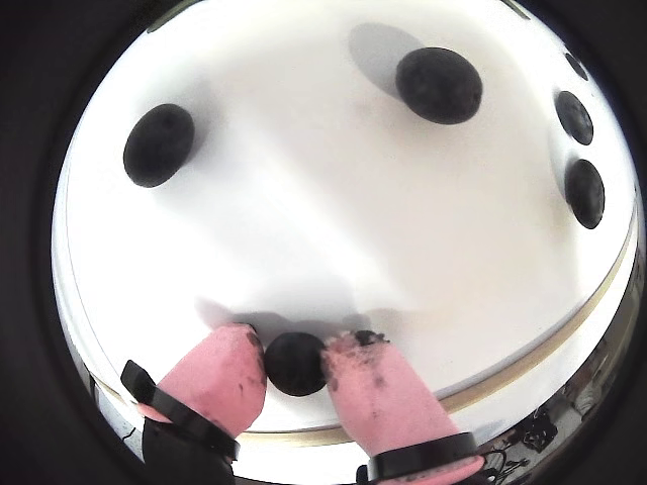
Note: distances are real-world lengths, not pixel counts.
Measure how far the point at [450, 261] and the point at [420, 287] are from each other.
1.4 centimeters
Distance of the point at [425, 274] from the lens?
12.0 centimeters
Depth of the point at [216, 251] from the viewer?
12.2 centimeters
